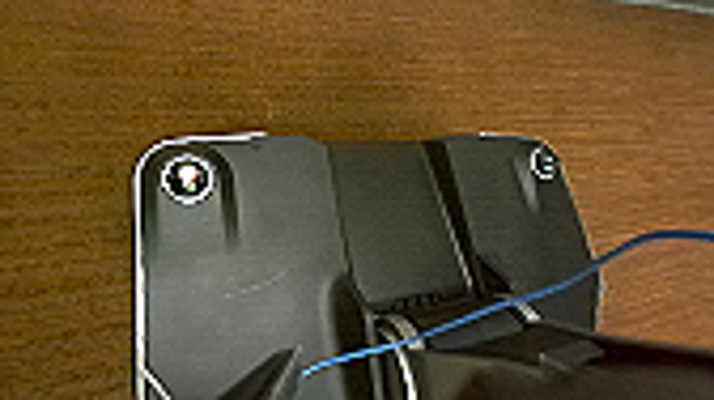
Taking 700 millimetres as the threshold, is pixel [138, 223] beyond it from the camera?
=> no
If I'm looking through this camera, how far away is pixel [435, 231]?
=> approx. 565 millimetres
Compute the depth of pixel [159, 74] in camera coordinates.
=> approx. 608 millimetres
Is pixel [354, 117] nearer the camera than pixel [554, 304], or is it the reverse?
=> pixel [554, 304]
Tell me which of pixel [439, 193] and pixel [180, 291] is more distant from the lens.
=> pixel [439, 193]
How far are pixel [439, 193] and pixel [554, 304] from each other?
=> approx. 231 millimetres
